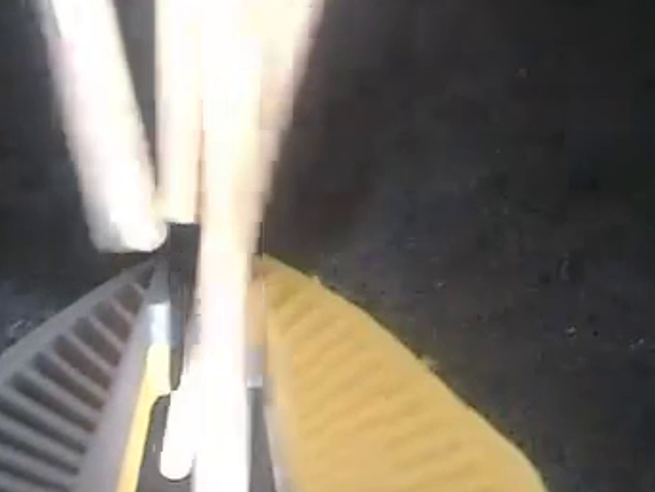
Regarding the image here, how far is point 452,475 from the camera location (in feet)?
0.293

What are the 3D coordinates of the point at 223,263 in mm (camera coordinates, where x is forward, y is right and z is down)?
(115, -14, 2)

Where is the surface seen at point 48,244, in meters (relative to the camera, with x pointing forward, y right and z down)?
(0.112, -0.036, 0.000)

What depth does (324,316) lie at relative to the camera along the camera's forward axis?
11.3 cm

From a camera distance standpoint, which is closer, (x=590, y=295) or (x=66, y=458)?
(x=66, y=458)

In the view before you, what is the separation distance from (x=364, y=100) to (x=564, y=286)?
0.152 ft

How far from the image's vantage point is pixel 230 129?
0.104 m

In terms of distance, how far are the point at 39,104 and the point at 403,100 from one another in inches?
1.77

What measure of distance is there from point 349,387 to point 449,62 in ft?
0.135

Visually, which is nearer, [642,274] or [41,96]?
[41,96]

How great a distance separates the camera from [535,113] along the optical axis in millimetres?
114

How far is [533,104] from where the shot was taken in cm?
11.3

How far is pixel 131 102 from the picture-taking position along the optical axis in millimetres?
102

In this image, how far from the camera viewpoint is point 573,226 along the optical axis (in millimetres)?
127

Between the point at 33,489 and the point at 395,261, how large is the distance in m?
0.059

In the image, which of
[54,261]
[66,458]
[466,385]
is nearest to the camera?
[66,458]

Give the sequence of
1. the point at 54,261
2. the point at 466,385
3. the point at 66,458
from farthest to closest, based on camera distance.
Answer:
the point at 466,385
the point at 54,261
the point at 66,458

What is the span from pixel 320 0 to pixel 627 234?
61 millimetres

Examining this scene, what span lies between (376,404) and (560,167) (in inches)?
1.72

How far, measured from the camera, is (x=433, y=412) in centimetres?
9.8

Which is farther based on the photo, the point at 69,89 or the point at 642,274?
the point at 642,274

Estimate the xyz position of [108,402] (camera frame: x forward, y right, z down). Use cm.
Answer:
(9.8, -2.4, 1.7)

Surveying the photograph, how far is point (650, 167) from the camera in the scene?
123 millimetres
